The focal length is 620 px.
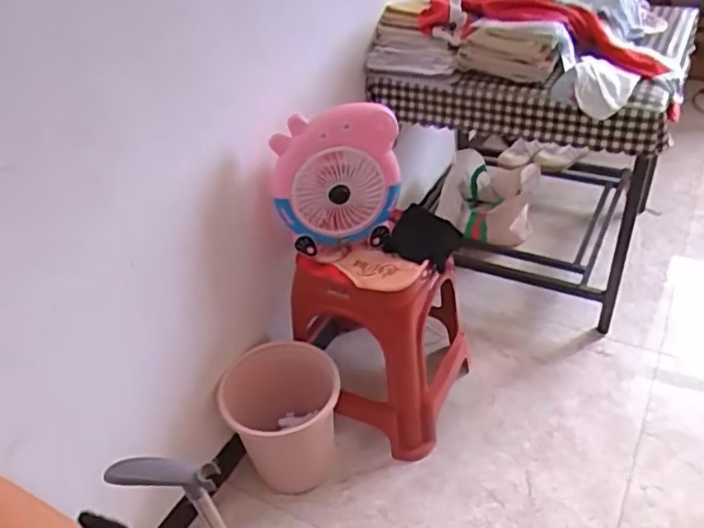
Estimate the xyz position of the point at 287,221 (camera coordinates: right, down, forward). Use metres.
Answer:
(-0.130, -0.086, 1.248)

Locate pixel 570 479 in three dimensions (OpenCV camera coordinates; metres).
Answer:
(0.465, 0.460, 1.317)

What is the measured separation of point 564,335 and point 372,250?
680mm

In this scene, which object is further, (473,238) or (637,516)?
(473,238)

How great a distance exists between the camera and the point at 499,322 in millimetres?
1689

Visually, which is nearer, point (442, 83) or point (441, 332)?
point (442, 83)

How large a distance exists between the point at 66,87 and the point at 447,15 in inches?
31.80

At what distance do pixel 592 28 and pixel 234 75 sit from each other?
0.82m

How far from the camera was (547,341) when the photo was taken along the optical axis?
1632mm

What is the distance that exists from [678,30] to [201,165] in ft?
3.85

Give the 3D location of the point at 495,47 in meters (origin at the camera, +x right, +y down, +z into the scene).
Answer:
(0.291, -0.440, 1.256)

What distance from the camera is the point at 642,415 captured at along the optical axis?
4.675 ft

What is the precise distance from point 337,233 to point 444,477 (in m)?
0.59

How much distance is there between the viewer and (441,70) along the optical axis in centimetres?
133.4

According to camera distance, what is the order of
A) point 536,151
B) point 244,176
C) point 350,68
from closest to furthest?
1. point 244,176
2. point 350,68
3. point 536,151

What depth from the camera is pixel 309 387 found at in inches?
54.07

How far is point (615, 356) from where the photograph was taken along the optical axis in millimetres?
1554

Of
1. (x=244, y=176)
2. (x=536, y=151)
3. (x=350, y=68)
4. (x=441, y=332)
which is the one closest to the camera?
(x=244, y=176)

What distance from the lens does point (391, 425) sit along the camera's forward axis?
1.41 metres

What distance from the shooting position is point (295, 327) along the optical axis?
4.404 ft

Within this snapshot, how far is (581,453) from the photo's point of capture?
4.488 ft

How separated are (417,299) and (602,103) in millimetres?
529

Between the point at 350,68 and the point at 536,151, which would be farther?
the point at 536,151
